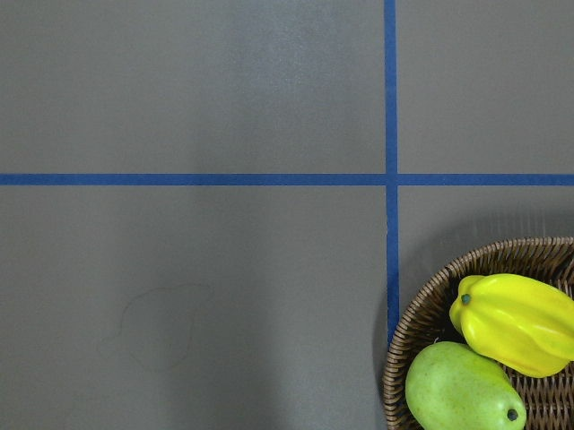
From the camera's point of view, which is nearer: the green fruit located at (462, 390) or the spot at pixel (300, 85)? the green fruit located at (462, 390)
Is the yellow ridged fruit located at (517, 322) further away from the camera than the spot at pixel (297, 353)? no
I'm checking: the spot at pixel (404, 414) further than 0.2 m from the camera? yes
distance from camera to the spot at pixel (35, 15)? 0.365 m
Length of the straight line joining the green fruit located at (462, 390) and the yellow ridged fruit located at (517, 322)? 0.059 m
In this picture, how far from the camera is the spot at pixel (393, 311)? 0.348 m
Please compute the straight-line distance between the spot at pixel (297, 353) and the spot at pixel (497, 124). 0.261 m
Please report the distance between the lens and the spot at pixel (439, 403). 0.282 m
